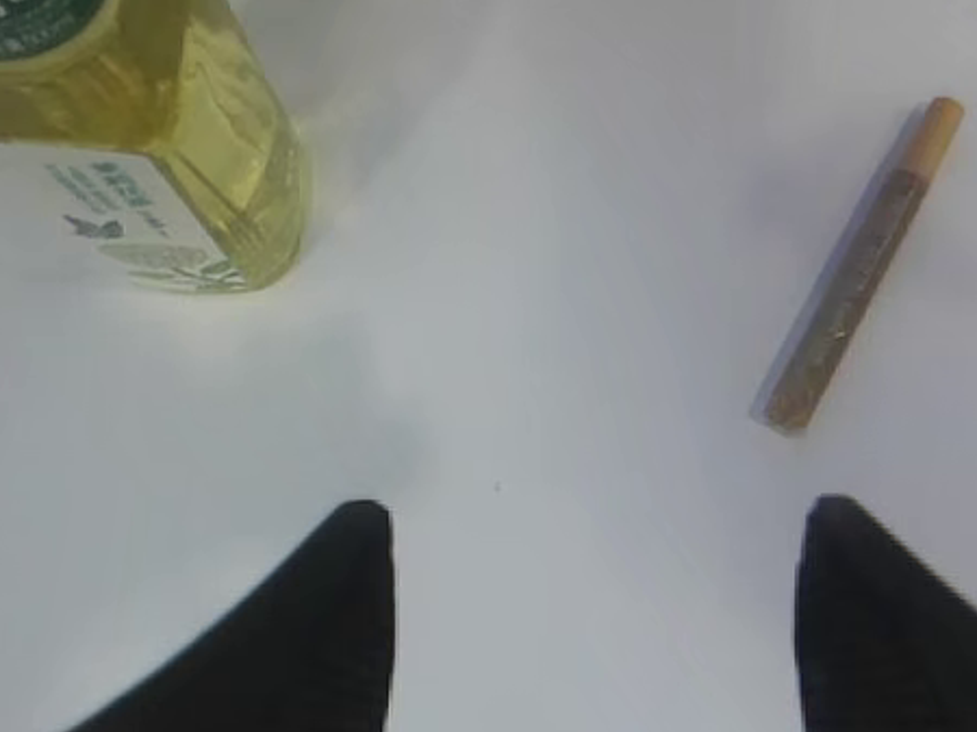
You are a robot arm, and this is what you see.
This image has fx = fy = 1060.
The gripper-frame move from the fingertips to the yellow bottle at (x=100, y=98) is 0.102 m left, 0.030 m up and 0.120 m forward.
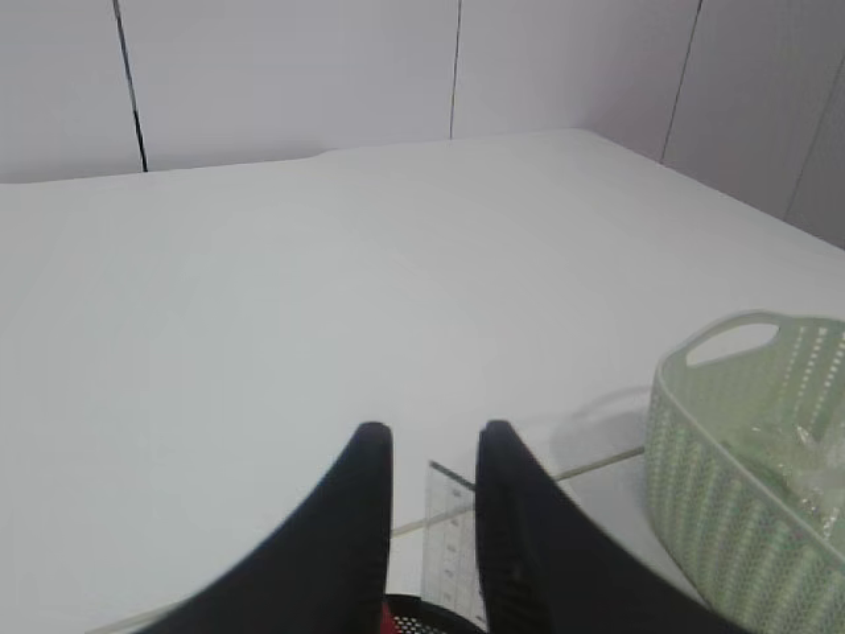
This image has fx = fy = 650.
The gripper-frame move from the fingertips to the ruler at (x=452, y=554) is 0.005 m right, 0.055 m down and 0.037 m forward.
